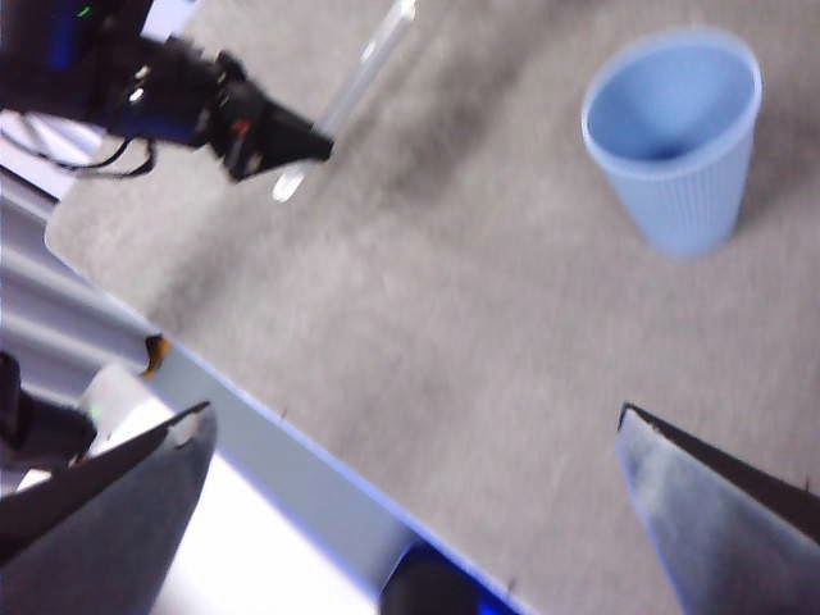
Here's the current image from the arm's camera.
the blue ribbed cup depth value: 33 centimeters
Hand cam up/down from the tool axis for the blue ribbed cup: Up
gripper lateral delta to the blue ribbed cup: Right by 14 centimeters
